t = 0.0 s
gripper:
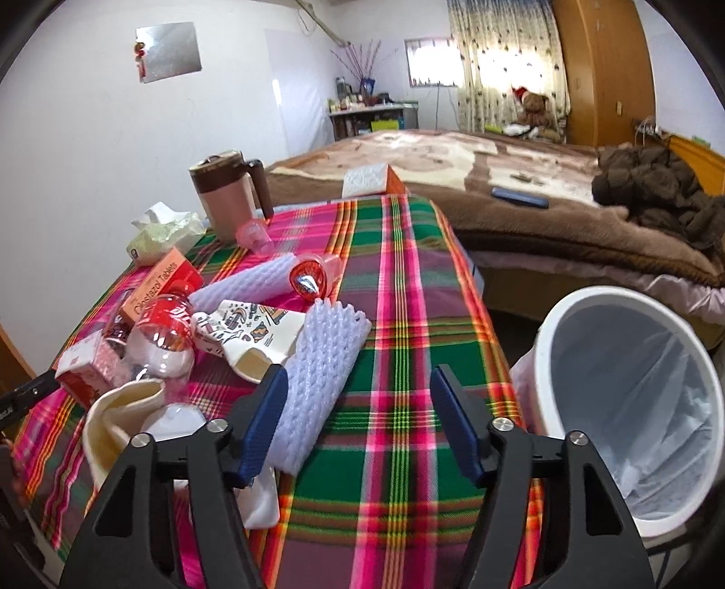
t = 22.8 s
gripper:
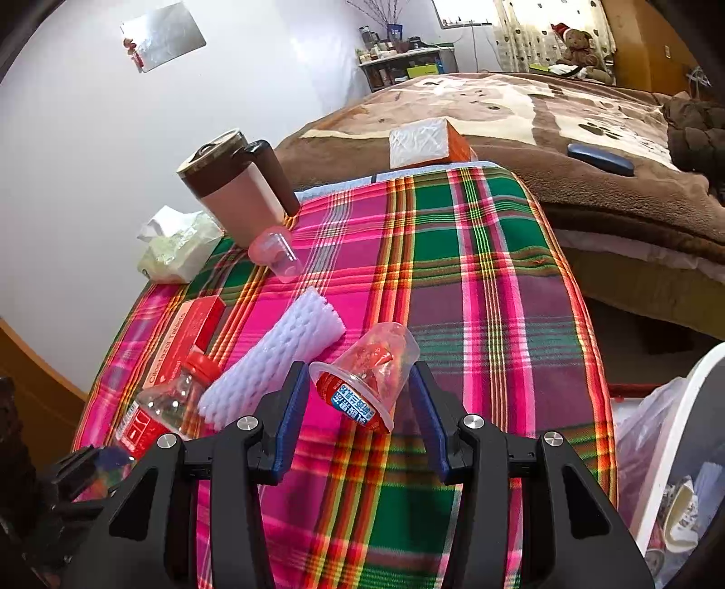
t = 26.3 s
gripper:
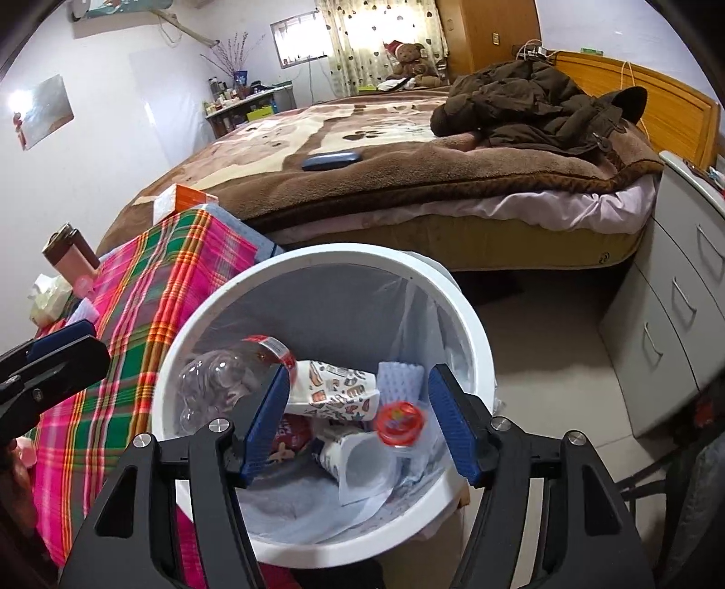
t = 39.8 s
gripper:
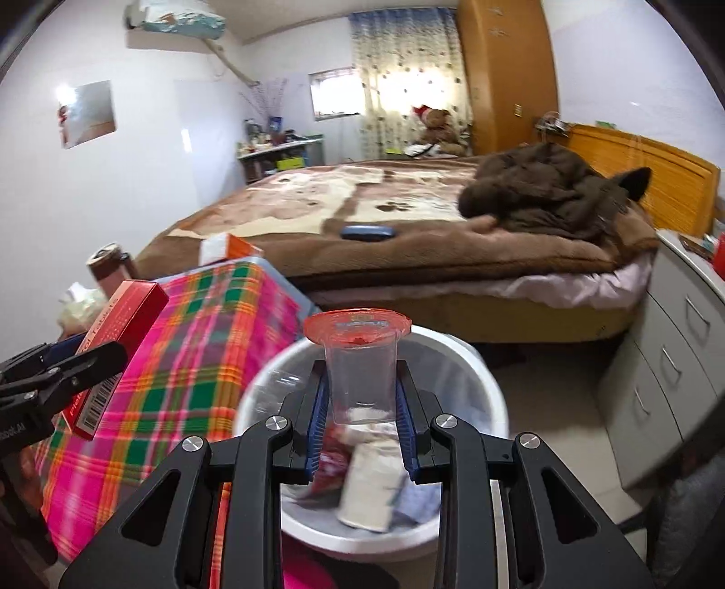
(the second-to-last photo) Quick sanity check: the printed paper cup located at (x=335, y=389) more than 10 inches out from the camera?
no
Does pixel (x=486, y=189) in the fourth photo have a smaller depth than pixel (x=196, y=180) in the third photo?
yes
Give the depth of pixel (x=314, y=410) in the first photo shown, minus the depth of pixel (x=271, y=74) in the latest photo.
-73.8 inches
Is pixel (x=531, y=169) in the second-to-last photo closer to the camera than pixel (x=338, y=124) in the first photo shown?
yes
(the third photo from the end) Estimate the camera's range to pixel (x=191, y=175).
9.1 inches
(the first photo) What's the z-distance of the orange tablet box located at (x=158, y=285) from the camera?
9.2 inches
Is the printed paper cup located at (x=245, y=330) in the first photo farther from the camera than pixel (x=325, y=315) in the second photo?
yes
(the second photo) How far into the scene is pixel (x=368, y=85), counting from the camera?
71.8 inches
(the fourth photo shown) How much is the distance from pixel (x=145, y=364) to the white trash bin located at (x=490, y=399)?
16.3 inches
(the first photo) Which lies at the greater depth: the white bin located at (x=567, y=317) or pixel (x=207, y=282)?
pixel (x=207, y=282)
